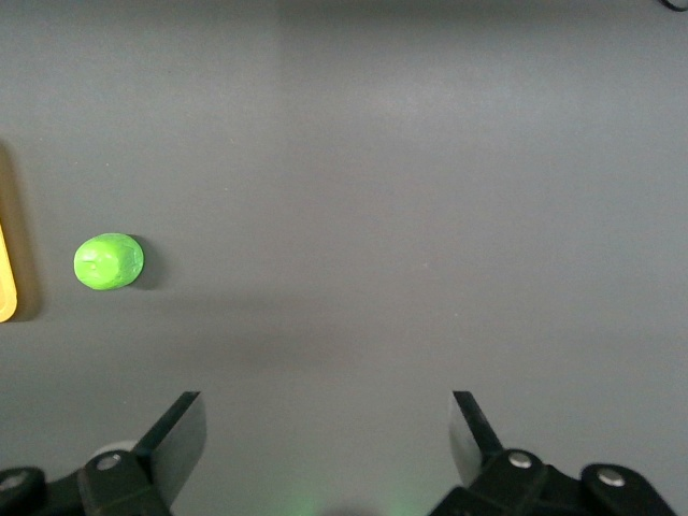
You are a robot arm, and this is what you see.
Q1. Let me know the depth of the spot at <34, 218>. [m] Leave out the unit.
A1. 0.581

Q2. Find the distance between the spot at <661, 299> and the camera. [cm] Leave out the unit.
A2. 58.9

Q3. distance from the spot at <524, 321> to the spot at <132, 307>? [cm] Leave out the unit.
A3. 57.0

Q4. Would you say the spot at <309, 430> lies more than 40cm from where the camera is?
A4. Yes

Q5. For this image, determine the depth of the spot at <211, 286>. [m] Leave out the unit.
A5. 0.597

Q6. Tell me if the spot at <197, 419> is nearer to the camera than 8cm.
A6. No

